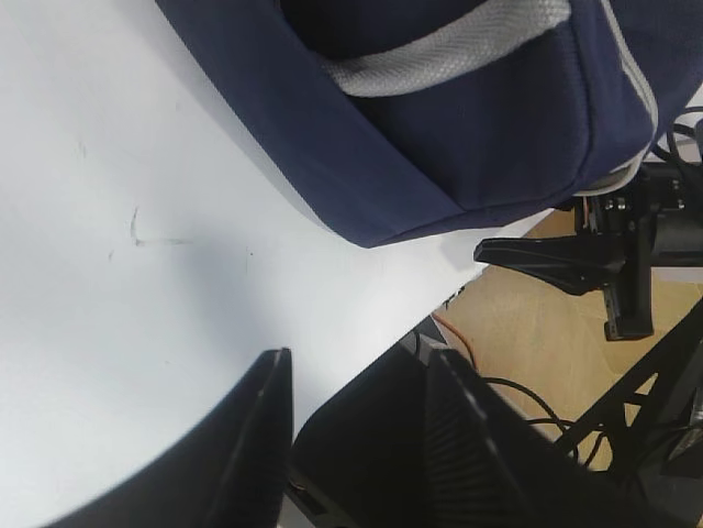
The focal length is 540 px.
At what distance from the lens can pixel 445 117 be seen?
0.669 ft

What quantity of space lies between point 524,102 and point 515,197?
40 millimetres

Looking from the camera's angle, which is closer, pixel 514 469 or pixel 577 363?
pixel 514 469

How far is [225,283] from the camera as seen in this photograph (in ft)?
1.045

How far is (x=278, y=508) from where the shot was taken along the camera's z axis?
0.102 meters

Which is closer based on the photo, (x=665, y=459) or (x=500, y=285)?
(x=665, y=459)

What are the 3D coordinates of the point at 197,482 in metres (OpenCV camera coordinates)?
(-0.020, 0.030, 0.070)

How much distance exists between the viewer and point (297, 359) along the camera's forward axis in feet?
1.112

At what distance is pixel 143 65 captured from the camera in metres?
0.301

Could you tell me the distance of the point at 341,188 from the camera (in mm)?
280

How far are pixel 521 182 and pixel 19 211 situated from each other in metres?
0.245

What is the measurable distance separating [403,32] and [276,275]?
178mm

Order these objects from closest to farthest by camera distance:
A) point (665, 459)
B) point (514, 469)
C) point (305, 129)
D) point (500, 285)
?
1. point (514, 469)
2. point (305, 129)
3. point (665, 459)
4. point (500, 285)

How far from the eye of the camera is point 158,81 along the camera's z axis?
0.304 m

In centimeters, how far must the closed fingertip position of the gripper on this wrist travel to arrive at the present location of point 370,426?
67.2

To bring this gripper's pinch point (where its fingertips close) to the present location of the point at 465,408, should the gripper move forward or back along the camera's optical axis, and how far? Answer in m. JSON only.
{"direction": "back", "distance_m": 0.029}

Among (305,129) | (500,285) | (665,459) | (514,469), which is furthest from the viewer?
(500,285)

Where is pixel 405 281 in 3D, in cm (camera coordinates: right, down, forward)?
(3.7, 2.4, 36.9)

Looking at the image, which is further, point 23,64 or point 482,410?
point 23,64

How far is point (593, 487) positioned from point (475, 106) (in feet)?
0.482

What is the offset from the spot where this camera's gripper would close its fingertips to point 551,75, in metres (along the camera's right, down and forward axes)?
(0.058, -0.086, 0.044)

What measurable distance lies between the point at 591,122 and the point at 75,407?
28.1cm

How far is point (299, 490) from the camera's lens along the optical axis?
2.552 ft

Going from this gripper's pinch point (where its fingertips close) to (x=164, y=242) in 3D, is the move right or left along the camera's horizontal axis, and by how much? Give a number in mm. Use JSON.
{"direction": "left", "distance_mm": 108}

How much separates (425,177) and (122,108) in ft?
0.583

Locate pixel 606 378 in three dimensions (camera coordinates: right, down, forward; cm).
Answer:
(74.8, 39.0, 159.5)

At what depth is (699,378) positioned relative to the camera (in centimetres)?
55.4
